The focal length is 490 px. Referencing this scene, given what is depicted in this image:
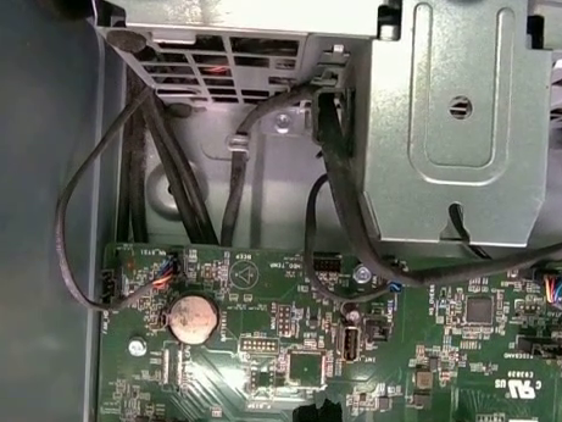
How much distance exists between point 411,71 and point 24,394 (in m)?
0.150

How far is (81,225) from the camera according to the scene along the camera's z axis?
186 mm

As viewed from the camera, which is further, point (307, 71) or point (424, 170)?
point (307, 71)

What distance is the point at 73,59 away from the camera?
0.568 feet

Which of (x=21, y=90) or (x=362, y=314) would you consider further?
(x=362, y=314)

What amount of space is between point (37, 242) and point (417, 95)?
12.4 cm

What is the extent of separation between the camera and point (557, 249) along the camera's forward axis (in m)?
0.196

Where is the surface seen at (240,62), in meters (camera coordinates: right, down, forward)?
(-0.013, -0.048, 0.156)

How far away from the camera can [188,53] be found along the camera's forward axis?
0.489ft

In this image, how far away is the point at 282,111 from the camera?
21.6 centimetres

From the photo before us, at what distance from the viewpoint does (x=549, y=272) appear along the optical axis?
19.4 cm

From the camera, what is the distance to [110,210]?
21.0cm

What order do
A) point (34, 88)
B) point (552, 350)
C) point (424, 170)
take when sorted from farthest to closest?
point (552, 350) > point (34, 88) > point (424, 170)

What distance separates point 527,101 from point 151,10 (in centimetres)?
10.2

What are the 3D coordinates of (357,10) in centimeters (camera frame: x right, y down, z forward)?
(2.0, -5.3, 12.8)

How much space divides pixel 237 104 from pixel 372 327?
0.369 feet

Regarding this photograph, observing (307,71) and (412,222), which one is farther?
(307,71)

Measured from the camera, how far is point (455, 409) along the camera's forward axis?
208mm

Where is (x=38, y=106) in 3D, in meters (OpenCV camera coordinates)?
(-0.076, -0.033, 0.151)

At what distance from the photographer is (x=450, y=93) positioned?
12.6 cm

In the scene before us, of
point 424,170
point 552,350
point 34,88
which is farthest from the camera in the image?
point 552,350

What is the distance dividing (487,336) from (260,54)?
6.00 inches
